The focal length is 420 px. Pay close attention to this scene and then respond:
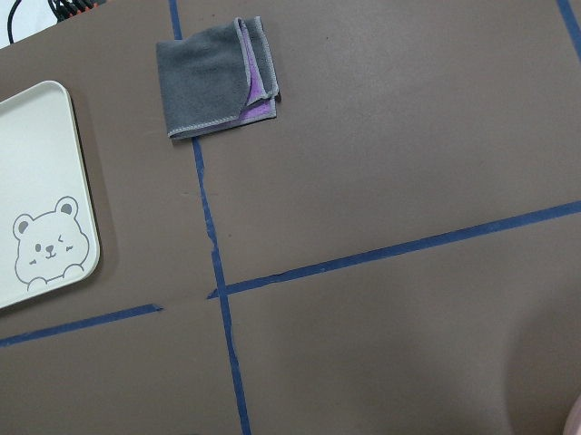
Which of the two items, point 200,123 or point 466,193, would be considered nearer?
point 466,193

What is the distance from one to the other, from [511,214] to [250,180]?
0.26m

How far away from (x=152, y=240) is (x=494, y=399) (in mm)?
384

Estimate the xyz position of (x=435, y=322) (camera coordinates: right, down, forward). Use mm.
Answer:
(136, 100, 396)

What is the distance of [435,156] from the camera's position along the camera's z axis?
1.363 feet

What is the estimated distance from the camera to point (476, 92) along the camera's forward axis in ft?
1.35

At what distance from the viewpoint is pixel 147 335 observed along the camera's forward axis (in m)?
0.47

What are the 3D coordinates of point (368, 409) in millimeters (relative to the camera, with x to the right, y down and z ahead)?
(73, 185, 401)

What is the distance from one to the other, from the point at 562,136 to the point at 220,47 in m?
0.36

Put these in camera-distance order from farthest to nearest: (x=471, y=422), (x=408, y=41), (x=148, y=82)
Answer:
1. (x=148, y=82)
2. (x=408, y=41)
3. (x=471, y=422)

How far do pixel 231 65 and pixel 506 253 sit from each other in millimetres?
345

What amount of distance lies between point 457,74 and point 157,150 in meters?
0.34

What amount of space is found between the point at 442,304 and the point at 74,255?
421 mm

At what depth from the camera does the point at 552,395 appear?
363 millimetres

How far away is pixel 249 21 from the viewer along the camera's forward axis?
47.4 centimetres

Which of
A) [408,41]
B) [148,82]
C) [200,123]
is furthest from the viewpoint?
[148,82]

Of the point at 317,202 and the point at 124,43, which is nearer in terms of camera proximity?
the point at 317,202

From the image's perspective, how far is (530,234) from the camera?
0.38 m

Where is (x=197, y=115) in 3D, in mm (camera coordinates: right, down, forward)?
(-107, -114, 476)

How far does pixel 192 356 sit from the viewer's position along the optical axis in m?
0.45

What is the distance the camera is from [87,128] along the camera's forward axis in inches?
20.83

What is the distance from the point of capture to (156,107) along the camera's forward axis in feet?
1.66

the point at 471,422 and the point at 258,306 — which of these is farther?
the point at 258,306
